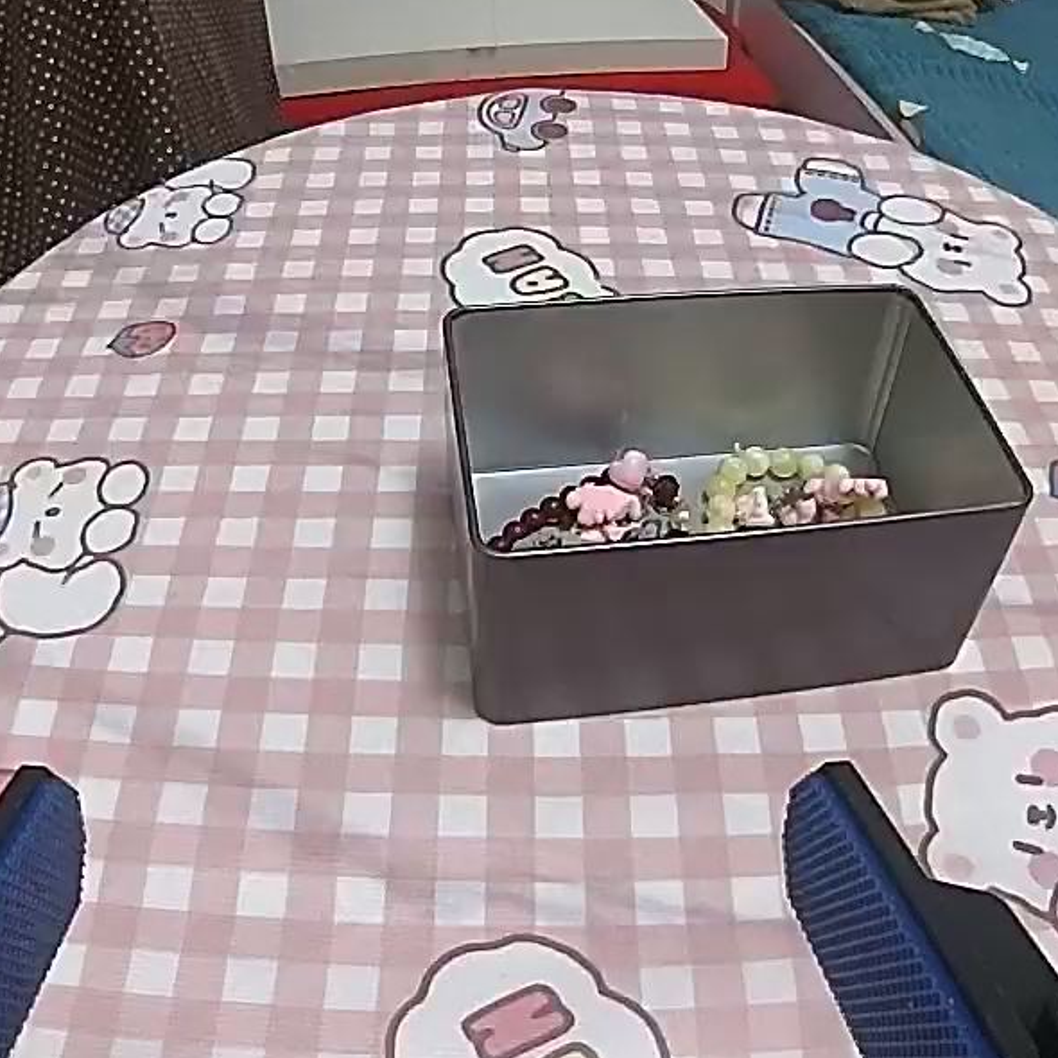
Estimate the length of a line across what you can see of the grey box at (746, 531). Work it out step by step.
Physical size ≈ 11.5 cm
Opposite edges: (728, 292), (759, 695)
Size in pixels = sqrt((759 - 728)^2 + (695 - 292)^2) = 404 px
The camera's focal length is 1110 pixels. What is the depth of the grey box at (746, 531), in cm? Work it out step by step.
Depth = focal length * physical size / size in pixels = 1110 * 11.5 / 404 = 31.6 cm
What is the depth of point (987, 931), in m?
0.082
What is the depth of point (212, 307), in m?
0.431
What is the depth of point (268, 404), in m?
0.389
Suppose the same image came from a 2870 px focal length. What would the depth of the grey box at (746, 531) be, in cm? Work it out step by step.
Depth = focal length * physical size / size in pixels = 2870 * 11.5 / 404 = 81.7 cm
